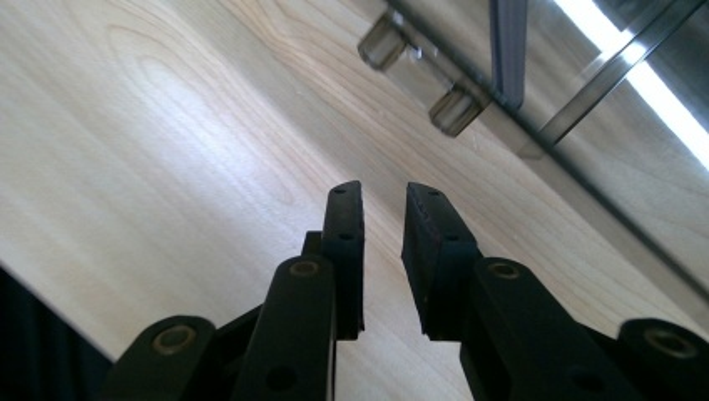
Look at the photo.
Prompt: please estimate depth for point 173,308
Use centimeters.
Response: About 19.3 cm.

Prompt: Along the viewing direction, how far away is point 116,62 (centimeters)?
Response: About 18.0 cm.

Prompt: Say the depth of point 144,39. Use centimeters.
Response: About 17.7 cm.

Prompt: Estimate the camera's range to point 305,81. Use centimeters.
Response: About 17.3 cm.

